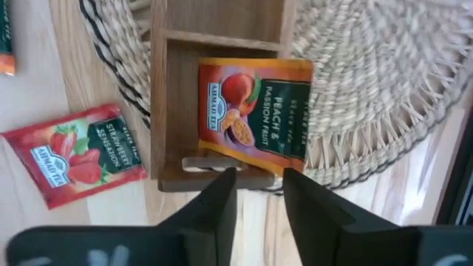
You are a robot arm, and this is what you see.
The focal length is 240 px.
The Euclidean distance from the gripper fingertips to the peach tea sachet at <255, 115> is 42 millimetres.
